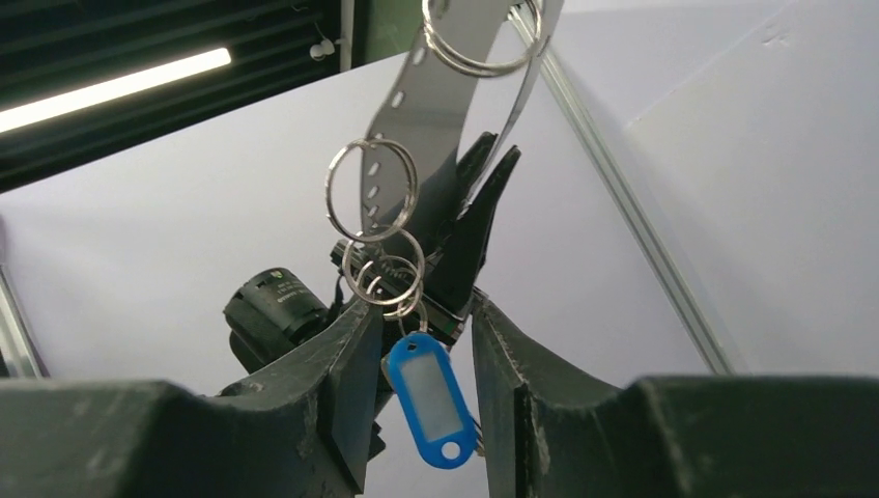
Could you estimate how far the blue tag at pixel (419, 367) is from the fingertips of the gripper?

0.8 inches

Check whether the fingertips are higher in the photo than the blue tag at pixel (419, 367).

yes

